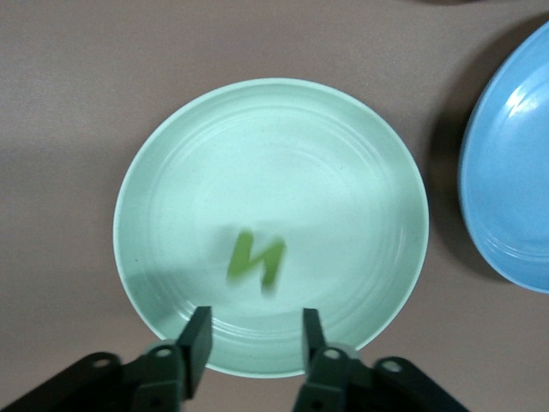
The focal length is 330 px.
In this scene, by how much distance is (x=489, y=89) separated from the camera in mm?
207

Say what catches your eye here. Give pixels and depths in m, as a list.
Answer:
- blue plate (515,172): 0.236 m
- green plate (163,172): 0.207 m

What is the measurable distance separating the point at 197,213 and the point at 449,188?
18.1 cm

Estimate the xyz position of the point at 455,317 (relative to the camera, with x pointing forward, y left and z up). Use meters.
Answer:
(0.272, -0.147, -0.088)

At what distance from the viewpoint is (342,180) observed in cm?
22.7

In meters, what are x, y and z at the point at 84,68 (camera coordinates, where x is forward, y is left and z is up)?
(0.198, 0.116, 0.085)

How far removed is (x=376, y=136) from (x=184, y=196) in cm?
12.8

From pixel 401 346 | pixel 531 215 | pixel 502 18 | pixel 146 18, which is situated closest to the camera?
pixel 146 18

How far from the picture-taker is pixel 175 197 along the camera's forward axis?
216mm

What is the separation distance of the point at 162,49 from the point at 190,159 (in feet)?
0.22

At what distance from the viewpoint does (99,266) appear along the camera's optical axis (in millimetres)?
231

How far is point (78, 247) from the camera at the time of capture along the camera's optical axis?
226mm

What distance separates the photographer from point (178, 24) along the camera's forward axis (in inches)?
7.76

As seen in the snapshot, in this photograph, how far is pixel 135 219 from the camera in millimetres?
207

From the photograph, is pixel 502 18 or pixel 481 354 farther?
pixel 481 354

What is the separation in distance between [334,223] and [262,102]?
96 mm

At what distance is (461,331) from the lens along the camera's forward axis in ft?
0.91
